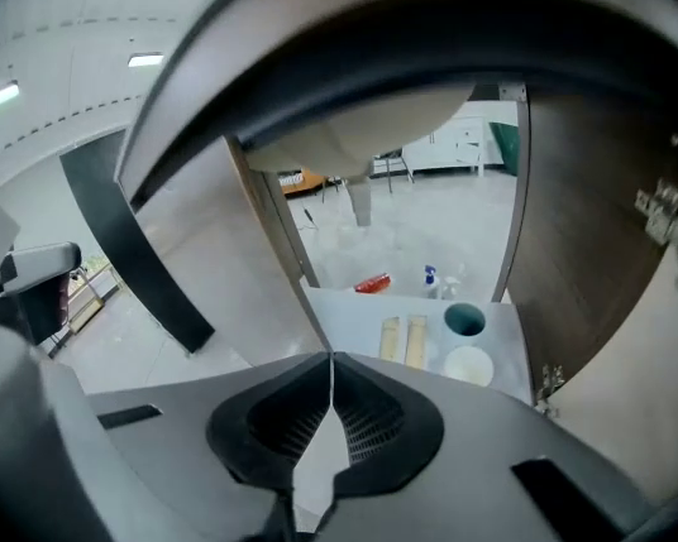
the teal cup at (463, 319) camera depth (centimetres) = 33.9
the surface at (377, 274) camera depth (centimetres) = 105.2
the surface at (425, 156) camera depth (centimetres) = 207.9
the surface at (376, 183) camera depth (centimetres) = 257.3
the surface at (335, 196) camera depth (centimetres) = 251.4
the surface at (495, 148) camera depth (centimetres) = 192.1
